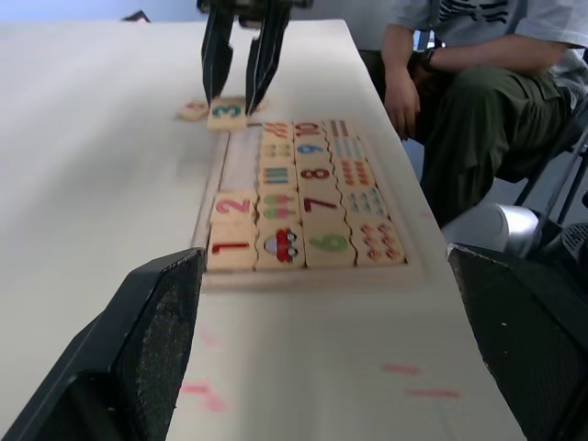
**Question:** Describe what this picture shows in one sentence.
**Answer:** A black robot gripper holds a wooden tile with a 3 on it above a partly filled wooden number board on a white table, while a person in dark green trousers sits nearby.

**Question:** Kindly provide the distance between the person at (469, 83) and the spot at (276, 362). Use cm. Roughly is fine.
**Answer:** ~82 cm

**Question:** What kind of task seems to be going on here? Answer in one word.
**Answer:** Puzzle

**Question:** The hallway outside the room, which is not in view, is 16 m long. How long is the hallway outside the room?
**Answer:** The hallway is 16 m long.

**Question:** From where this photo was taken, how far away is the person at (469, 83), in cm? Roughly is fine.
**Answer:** 78 cm.

